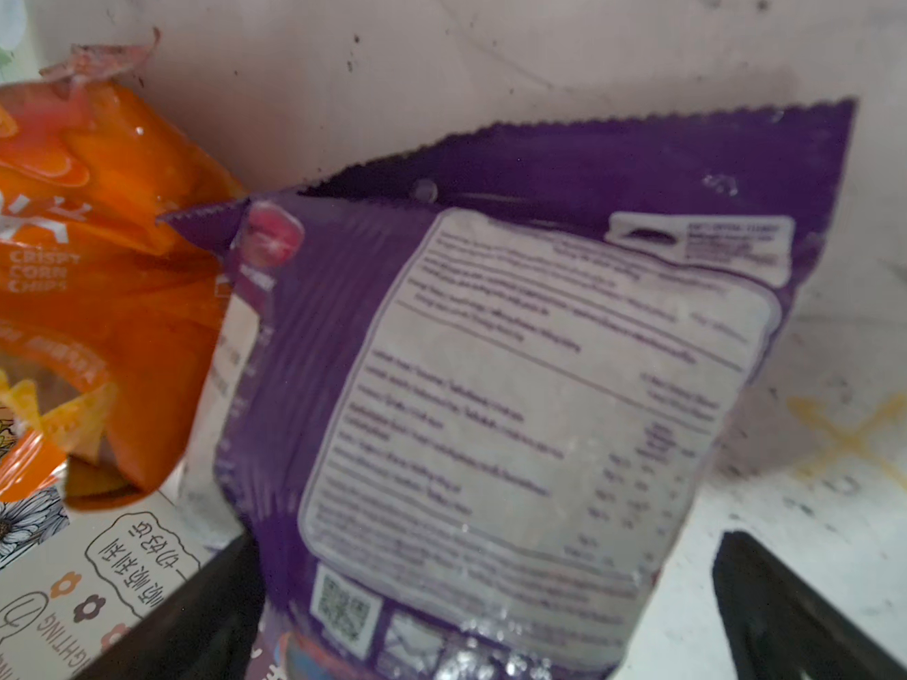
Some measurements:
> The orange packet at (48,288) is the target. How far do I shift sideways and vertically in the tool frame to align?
left: 10 centimeters; up: 4 centimeters
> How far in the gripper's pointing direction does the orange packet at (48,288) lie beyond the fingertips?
4 centimeters
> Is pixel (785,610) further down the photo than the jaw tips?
yes
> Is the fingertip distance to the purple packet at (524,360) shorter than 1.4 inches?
no
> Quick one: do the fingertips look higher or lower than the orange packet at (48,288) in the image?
lower
